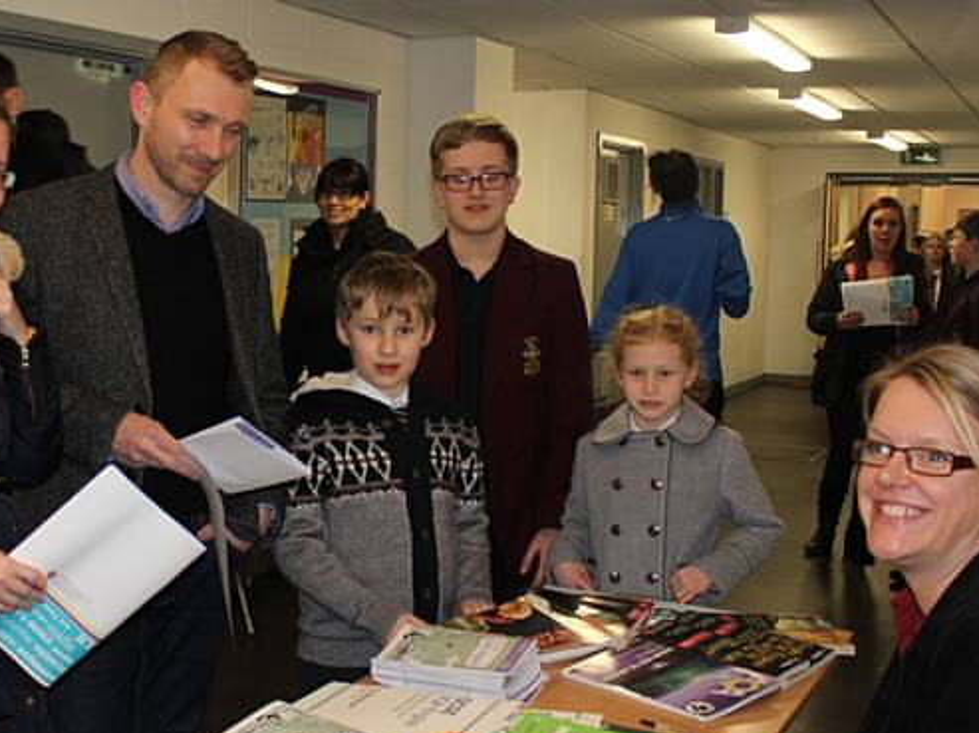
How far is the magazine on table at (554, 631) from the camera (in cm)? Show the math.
Endpoints: (455, 620), (626, 640)
True size ≈ 30.9 cm
Size in the image = sqrt((626 - 455)^2 + (640 - 620)^2) = 172 px
Focal length ≈ 1370 px
Distance from the camera = focal length * true size / size in the image = 1370 * 30.9 / 172 = 246.1 cm
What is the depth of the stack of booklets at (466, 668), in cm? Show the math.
Endpoints: (373, 658), (543, 676)
True size ≈ 27.0 cm
Size in the image = sqrt((543 - 373)^2 + (676 - 658)^2) = 171 px
Distance from the camera = focal length * true size / size in the image = 1370 * 27.0 / 171 = 216.3 cm
